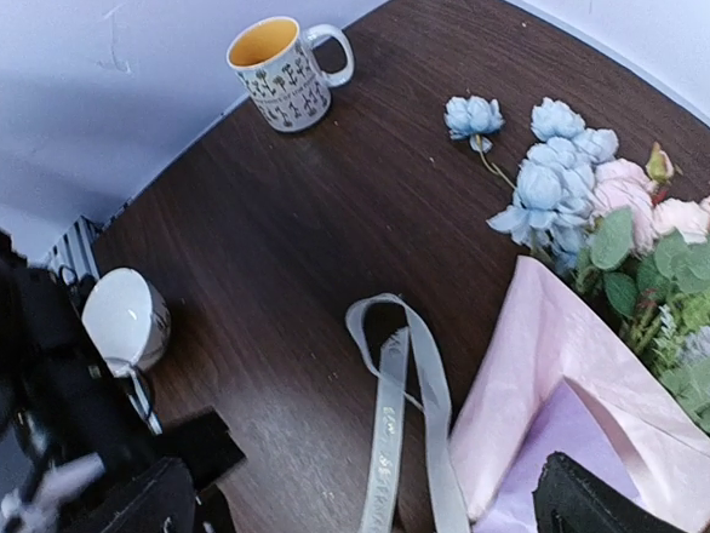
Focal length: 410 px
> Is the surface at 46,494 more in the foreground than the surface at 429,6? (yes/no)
Yes.
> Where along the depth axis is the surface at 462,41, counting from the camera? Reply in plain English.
Estimated at 47.9 cm.
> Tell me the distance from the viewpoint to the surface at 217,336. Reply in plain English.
It's about 41.4 cm away.
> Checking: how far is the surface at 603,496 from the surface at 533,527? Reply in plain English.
I get 19.8 cm.
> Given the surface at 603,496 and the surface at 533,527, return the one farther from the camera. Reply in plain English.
The farther one is the surface at 533,527.
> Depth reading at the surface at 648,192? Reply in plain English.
About 29.3 cm.
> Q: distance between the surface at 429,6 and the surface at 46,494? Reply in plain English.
Approximately 66.7 cm.
